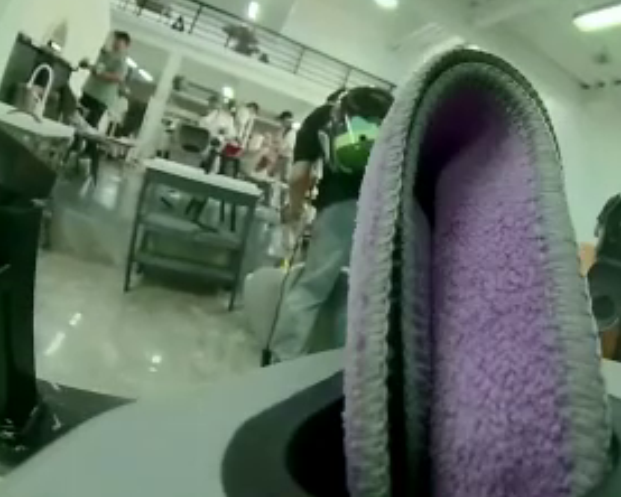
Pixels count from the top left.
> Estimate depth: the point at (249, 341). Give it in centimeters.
197.8 centimeters
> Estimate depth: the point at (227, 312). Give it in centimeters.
224.1 centimeters
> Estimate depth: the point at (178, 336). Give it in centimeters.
184.1 centimeters
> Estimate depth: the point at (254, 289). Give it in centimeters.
188.7 centimeters
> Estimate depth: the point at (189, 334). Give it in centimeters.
188.6 centimeters
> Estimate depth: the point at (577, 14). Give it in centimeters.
148.4 centimeters
